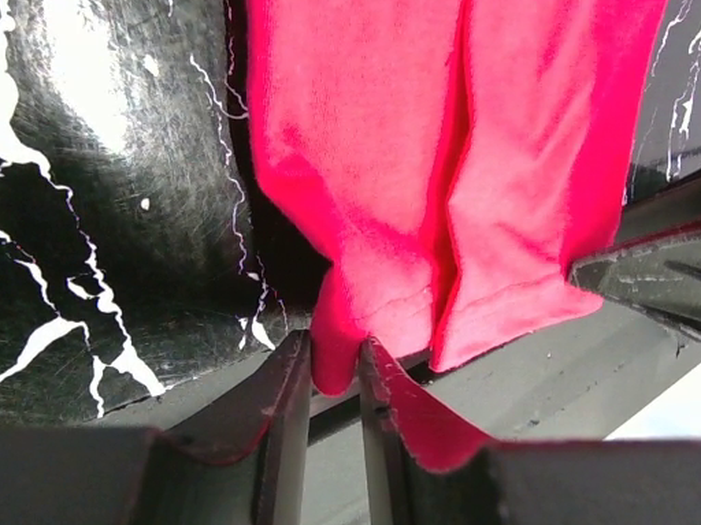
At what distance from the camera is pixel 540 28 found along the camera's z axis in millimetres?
175

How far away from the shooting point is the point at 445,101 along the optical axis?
16.2cm

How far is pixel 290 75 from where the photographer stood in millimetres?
129

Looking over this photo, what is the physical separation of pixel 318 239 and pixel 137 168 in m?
0.047

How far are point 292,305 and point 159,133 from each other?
6.3 cm

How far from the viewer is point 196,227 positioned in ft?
0.432

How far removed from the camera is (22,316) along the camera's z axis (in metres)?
0.114

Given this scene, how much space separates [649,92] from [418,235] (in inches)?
5.75

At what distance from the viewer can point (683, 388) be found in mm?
406

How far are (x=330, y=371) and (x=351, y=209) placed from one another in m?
0.045

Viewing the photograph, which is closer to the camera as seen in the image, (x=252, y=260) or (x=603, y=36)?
(x=252, y=260)

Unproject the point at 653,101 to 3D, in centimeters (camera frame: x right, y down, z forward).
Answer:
(13.6, -7.2, 24.3)

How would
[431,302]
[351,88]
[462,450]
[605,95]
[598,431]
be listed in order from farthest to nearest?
[598,431], [605,95], [431,302], [351,88], [462,450]

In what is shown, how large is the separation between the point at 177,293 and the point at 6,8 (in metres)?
0.069

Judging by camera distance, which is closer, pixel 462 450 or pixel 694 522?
pixel 694 522

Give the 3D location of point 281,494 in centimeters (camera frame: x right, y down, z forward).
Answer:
(-1.1, 3.6, 8.2)

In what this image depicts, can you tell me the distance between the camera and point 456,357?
7.50 inches

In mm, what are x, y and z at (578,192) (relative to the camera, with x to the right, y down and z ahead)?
(89, -27, 210)

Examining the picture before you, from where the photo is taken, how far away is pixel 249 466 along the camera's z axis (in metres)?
0.058

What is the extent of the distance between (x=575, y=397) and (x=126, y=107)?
272 mm

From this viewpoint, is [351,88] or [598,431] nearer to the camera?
[351,88]

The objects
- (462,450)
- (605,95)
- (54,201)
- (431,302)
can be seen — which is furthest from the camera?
(605,95)

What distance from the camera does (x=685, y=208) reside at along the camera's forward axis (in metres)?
0.214
